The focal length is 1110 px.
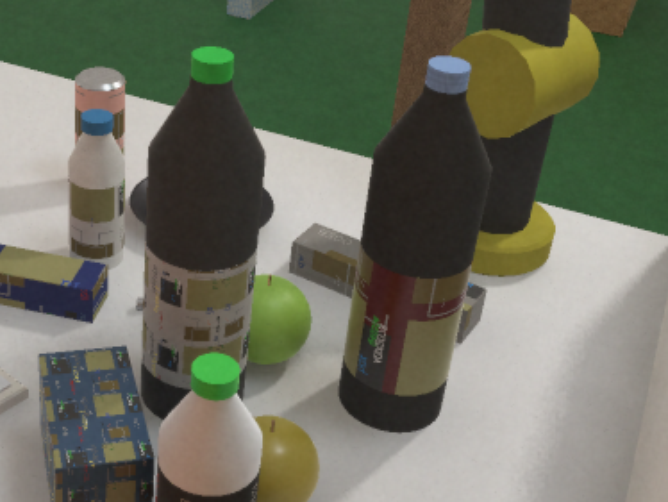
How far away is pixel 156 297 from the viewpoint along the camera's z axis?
2.800 ft

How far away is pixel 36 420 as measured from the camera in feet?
2.92

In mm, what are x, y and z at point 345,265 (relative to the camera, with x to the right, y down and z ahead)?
(10, 14, 1073)

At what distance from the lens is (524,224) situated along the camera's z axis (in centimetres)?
116.1

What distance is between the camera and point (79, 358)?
844mm

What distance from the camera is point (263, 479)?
798mm

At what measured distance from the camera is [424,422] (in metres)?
0.94

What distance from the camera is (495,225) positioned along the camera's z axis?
114.6 cm

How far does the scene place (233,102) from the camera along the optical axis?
789mm

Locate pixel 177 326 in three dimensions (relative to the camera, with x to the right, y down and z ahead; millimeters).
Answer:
(-121, 58, 855)

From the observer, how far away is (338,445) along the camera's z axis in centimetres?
91.5
